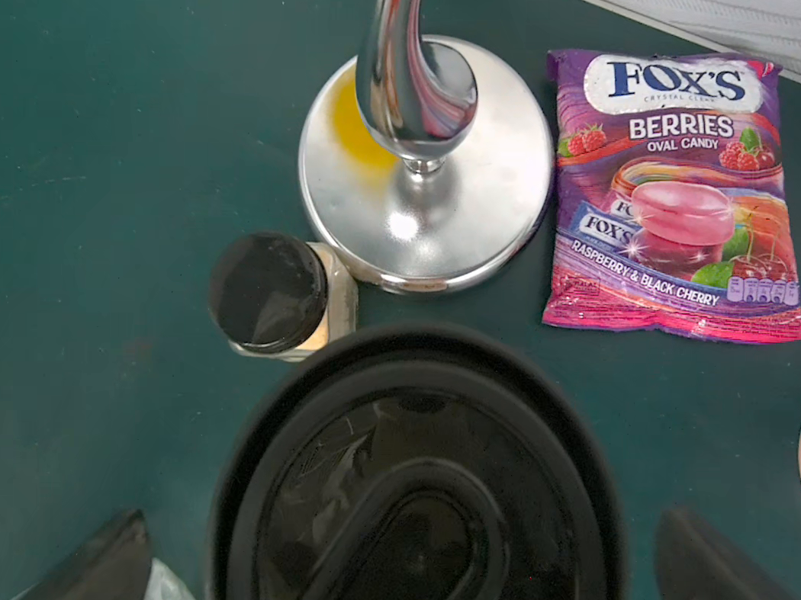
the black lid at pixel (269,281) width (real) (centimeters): 4
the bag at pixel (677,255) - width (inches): 5
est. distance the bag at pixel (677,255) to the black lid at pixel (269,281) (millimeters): 209
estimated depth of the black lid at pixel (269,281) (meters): 0.19
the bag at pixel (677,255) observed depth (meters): 0.27
